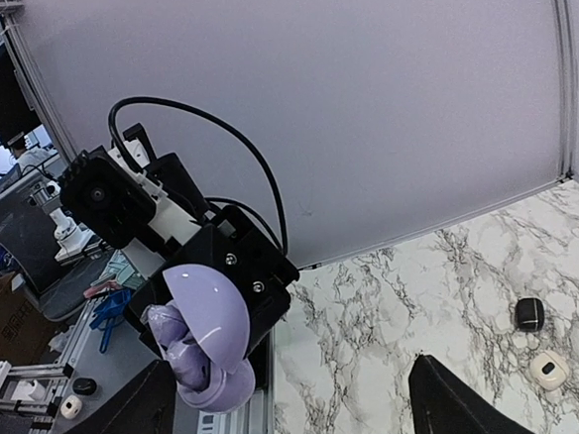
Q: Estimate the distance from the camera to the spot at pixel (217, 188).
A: About 64.8 centimetres
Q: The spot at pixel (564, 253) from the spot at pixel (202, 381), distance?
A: About 61.5 centimetres
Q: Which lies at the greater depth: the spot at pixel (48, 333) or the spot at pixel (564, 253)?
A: The spot at pixel (48, 333)
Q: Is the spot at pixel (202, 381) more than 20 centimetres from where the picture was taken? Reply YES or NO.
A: NO
